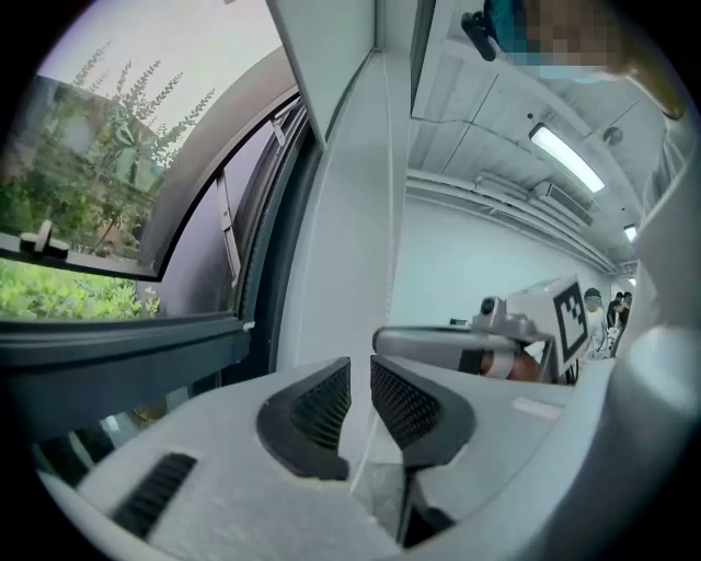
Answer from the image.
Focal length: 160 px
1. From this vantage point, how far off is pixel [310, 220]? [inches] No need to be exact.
14 in
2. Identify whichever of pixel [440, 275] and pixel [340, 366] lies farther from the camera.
Pixel [440, 275]
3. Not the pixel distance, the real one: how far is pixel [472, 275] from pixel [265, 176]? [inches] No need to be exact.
88 in
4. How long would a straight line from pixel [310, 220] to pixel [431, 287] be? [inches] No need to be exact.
69 in
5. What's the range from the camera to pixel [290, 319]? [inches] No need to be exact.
13 in
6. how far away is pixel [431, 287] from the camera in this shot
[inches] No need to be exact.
70 in
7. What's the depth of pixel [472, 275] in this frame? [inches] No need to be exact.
70 in
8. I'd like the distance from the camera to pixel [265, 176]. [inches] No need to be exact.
12 in
